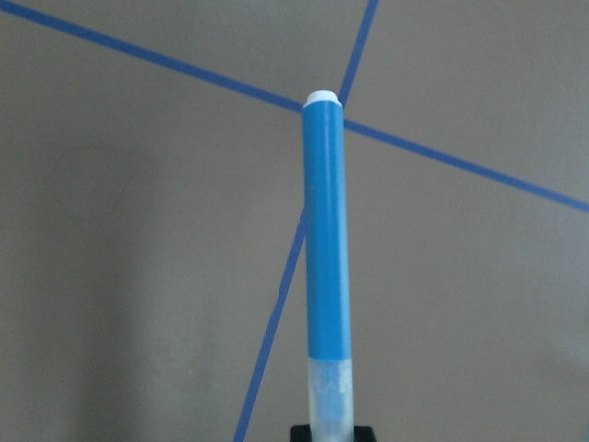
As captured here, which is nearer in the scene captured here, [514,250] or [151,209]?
[151,209]

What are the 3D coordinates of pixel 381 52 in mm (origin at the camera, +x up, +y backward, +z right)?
(168, -429, 88)

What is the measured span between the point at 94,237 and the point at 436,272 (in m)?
0.342

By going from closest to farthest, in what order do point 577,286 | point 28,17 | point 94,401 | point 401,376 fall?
1. point 28,17
2. point 94,401
3. point 401,376
4. point 577,286

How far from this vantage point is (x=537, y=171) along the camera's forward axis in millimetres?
474

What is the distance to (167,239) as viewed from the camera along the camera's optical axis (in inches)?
15.58

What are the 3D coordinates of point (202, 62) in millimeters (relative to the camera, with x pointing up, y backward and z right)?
(146, -394, -86)

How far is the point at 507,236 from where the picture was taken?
0.470 metres

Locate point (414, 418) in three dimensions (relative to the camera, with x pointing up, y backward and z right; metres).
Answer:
(-0.215, -0.457, 0.129)

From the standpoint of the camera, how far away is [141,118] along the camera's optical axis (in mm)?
385

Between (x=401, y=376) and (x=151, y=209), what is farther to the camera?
(x=401, y=376)

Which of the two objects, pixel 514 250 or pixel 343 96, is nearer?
pixel 343 96

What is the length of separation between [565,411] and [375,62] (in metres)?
0.456

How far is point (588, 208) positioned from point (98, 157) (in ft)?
1.735

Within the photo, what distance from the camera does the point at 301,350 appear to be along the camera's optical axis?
42.8cm

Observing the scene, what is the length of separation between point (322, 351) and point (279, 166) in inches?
11.34

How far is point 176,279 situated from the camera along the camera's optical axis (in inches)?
15.71

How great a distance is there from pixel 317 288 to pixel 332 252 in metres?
0.013

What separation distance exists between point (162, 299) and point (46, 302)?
9.9 centimetres

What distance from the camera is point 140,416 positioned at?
0.399 m

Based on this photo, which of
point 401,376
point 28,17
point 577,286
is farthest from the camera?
point 577,286

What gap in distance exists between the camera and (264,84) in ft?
1.333

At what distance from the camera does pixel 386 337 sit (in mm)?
446
